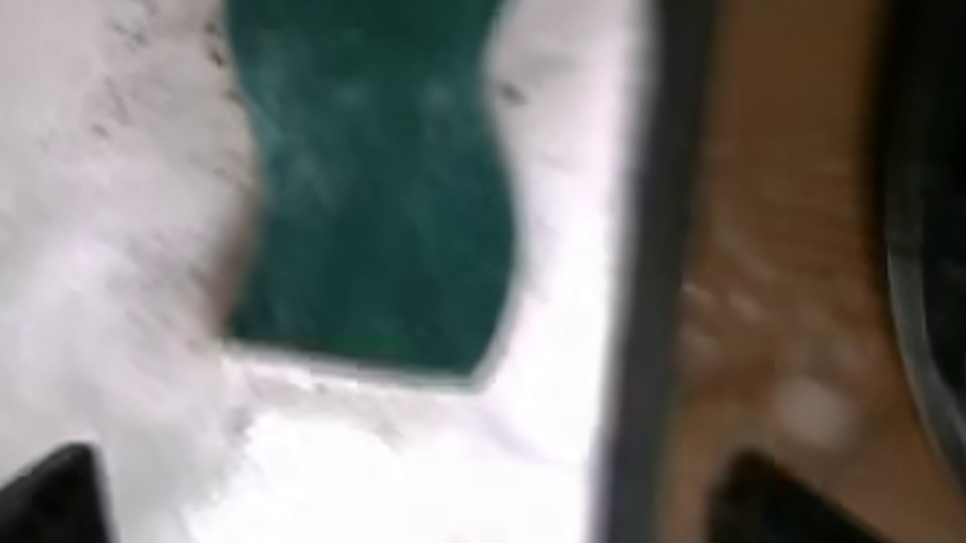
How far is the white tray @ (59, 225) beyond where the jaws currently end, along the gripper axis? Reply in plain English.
Close to 12.2 centimeters.
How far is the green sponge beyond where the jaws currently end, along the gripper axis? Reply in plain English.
Close to 12.5 centimeters.
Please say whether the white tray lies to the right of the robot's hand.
No.
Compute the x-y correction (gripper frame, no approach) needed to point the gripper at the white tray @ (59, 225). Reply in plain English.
Go 8.3 centimeters to the left and 3.8 centimeters down.
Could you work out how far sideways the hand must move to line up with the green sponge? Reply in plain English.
Roughly 0.7 centimeters to the left.
